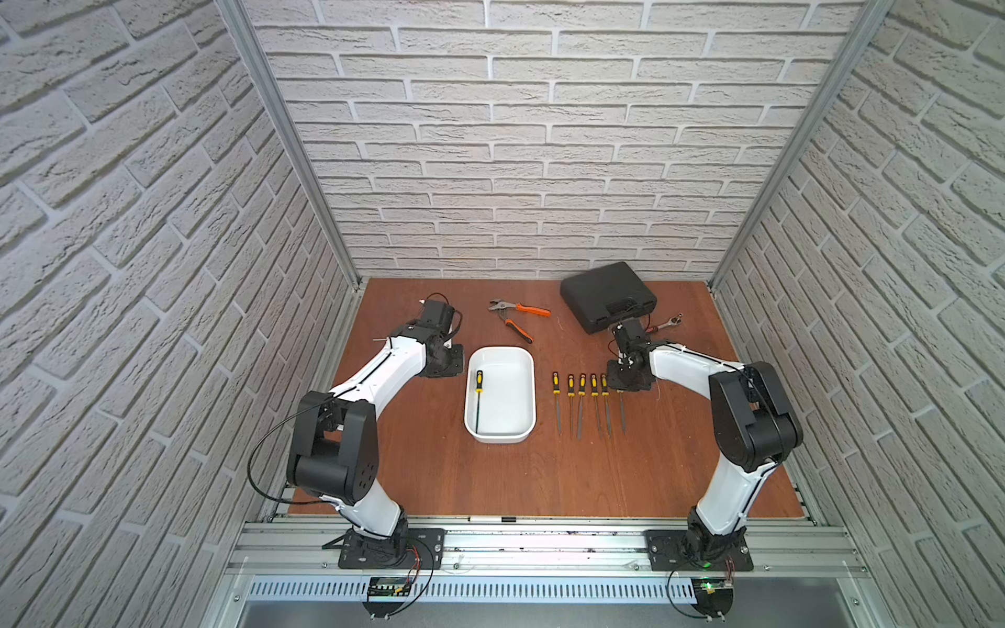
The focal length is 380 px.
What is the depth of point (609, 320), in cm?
107.1
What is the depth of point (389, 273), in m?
1.256
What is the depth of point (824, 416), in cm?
83.1
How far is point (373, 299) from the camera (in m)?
1.189
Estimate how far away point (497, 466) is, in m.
0.862
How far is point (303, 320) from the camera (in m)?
0.984
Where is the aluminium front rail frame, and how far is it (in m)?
(556, 546), 0.774 m
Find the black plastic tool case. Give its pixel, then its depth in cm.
(599, 298), 112.7 cm
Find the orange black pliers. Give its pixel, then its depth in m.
(502, 306), 1.150 m
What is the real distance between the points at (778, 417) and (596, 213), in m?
0.726
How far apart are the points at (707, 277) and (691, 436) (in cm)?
58.9
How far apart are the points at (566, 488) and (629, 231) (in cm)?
73.4
